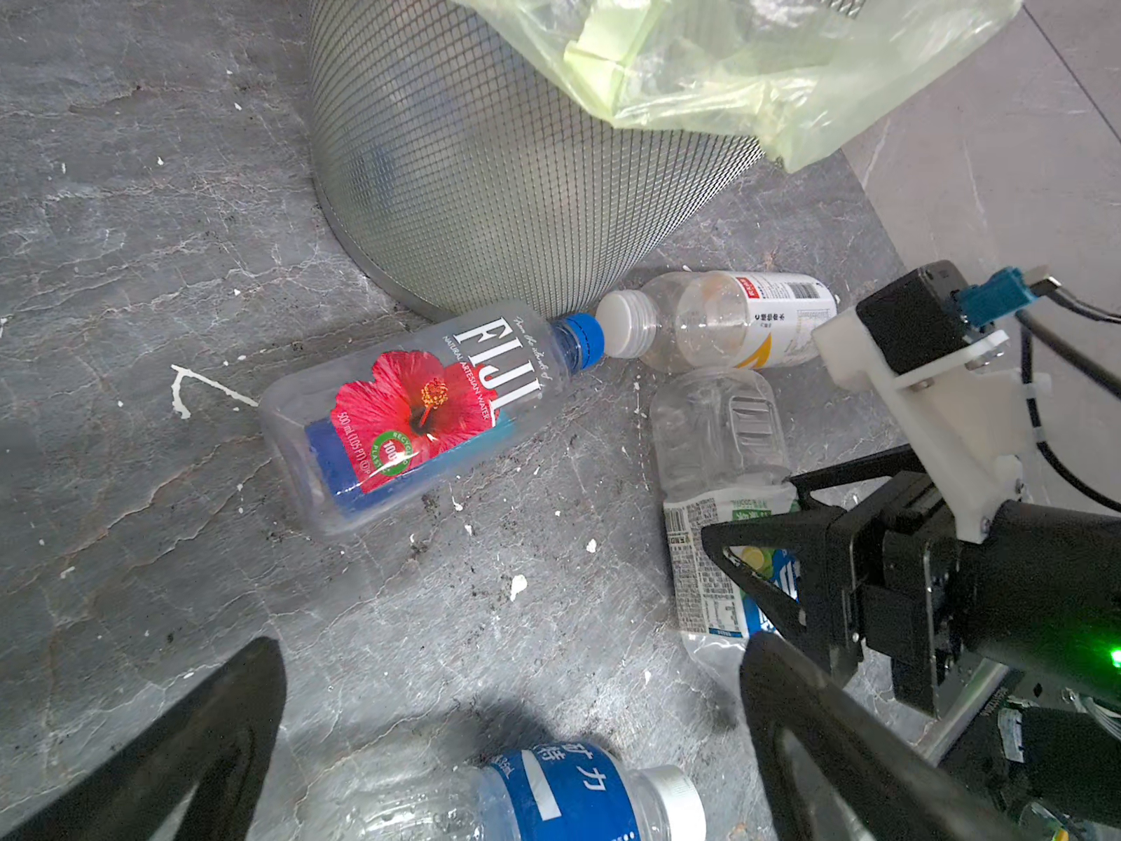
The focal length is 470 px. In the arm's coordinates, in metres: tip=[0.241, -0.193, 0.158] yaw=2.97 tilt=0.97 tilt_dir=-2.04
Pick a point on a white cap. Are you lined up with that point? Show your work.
White cap: at (625, 313)
Where the gripper would land if lowered straight down: (388, 654)
Error right in the image ≈ 0.114 m
Error up in the image ≈ 0.174 m
Image right, in the arm's axes = (cos(yaw), sin(yaw)) = (cos(2.97), sin(2.97)) = (-0.985, 0.171)
Image up, in the arm's axes = (-sin(yaw), cos(yaw)) = (-0.171, -0.985)
Move = error right · image right + error up · image up = 0.114 · (-0.985, 0.171) + 0.174 · (-0.171, -0.985) = (-0.142, -0.152) m
Goal = tip + move = (0.241, -0.193) + (-0.142, -0.152) = (0.099, -0.345) m
Distance to move = √((-0.142)² + (-0.152)²) = 0.208 m
Lined up (within 0.02 m)? 0.208 ≥ 0.02, so no
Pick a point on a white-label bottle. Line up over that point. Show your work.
White-label bottle: at (700, 319)
Where the gripper would land if lowered straight down: (388, 654)
Error right in the image ≈ 0.171 m
Error up in the image ≈ 0.183 m
Image right, in the arm's axes = (cos(yaw), sin(yaw)) = (cos(2.97), sin(2.97)) = (-0.985, 0.171)
Image up, in the arm's axes = (-sin(yaw), cos(yaw)) = (-0.171, -0.985)
Move = error right · image right + error up · image up = 0.171 · (-0.985, 0.171) + 0.183 · (-0.171, -0.985) = (-0.200, -0.151) m
Goal = tip + move = (0.241, -0.193) + (-0.200, -0.151) = (0.041, -0.344) m
Distance to move = √((-0.200)² + (-0.151)²) = 0.251 m
Lined up to begin with (within 0.02 m)? 0.251 ≥ 0.02, so no
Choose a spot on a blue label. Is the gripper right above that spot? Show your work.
Blue label: at (565, 786)
Where the gripper would land if lowered straight down: (388, 654)
Error right in the image ≈ 0.063 m
Error up in the image ≈ -0.042 m
Image right, in the arm's axes = (cos(yaw), sin(yaw)) = (cos(2.97), sin(2.97)) = (-0.985, 0.171)
Image up, in the arm's axes = (-sin(yaw), cos(yaw)) = (-0.171, -0.985)
Move = error right · image right + error up · image up = 0.063 · (-0.985, 0.171) + (-0.042) · (-0.171, -0.985) = (-0.055, 0.052) m
Goal = tip + move = (0.241, -0.193) + (-0.055, 0.052) = (0.186, -0.141) m
Distance to move = √((-0.055)² + 0.052²) = 0.076 m
Lined up (within 0.02 m)? 0.076 ≥ 0.02, so no
